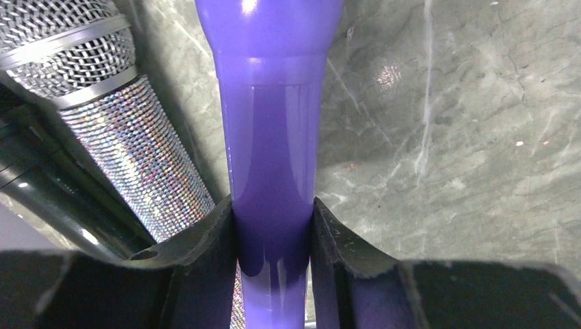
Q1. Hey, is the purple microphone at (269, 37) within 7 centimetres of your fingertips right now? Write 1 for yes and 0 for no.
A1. 0

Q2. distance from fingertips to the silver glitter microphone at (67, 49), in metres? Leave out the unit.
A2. 0.107

